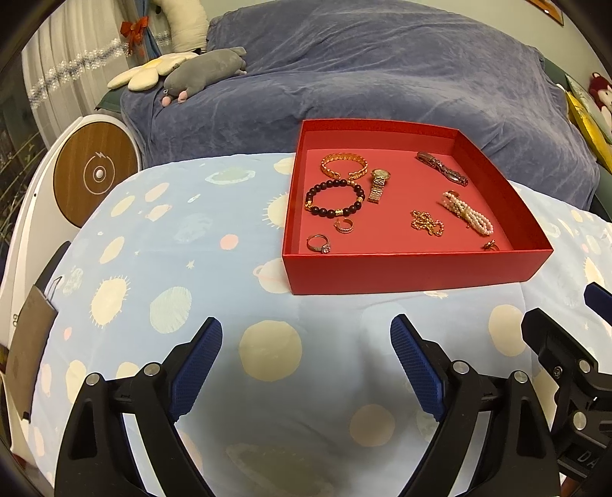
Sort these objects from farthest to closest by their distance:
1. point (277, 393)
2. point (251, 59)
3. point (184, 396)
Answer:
point (251, 59), point (277, 393), point (184, 396)

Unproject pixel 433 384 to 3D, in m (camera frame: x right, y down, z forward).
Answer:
(0.042, 0.042, 0.062)

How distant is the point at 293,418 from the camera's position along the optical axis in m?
0.127

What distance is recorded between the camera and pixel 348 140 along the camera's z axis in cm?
30.8

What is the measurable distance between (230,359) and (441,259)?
0.162 meters

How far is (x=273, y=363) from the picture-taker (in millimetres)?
151

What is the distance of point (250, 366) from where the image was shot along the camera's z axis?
0.151 m

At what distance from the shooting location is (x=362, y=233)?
0.713ft

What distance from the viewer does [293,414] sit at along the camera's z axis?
12.8 cm

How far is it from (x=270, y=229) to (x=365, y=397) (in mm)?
171

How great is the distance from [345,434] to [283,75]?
1.068 m

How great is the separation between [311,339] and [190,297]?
0.368 feet

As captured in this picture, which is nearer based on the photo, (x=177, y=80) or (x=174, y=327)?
(x=174, y=327)

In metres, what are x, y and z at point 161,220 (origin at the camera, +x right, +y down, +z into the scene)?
(-0.189, -0.048, 0.262)

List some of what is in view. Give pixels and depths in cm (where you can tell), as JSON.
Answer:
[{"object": "gold watch", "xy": [379, 185], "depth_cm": 24.9}, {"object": "small open ring", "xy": [344, 226]}, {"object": "dark bead bracelet", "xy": [334, 199]}, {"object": "gold bangle", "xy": [344, 165]}, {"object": "red box", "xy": [417, 273], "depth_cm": 15.4}, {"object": "stone ring", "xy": [318, 244]}]

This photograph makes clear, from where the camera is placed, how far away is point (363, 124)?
0.944 ft

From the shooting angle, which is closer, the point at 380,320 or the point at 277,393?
the point at 277,393

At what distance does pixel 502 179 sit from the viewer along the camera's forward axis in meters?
0.194
